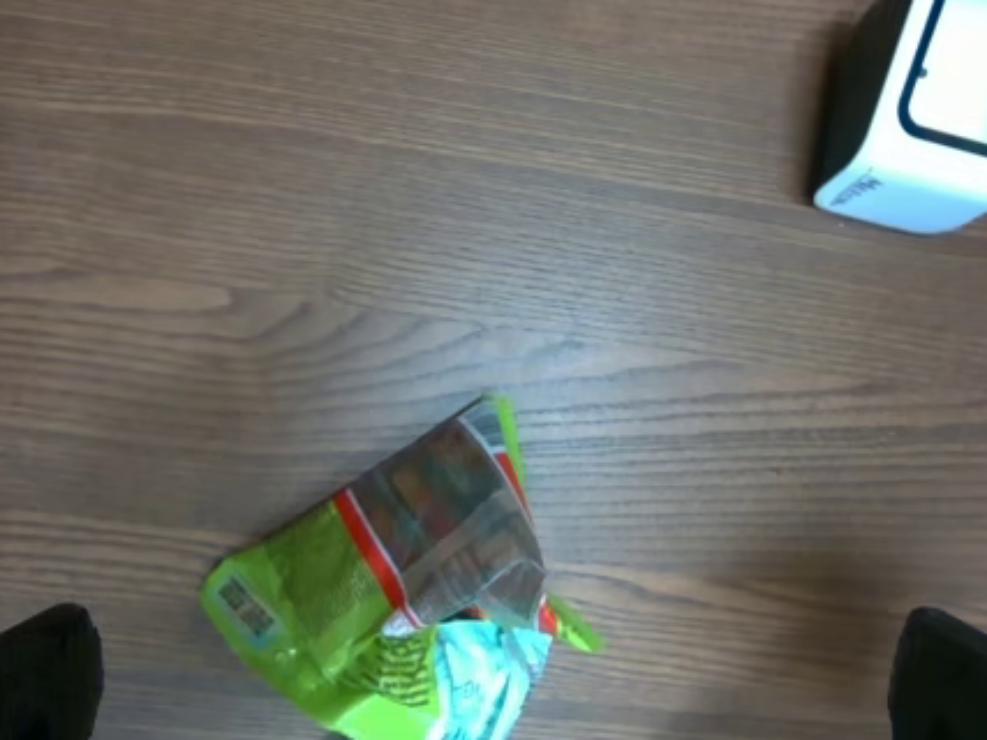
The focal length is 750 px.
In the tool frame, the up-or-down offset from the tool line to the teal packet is 18.9 cm down.
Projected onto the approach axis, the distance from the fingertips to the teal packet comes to 18.2 cm.
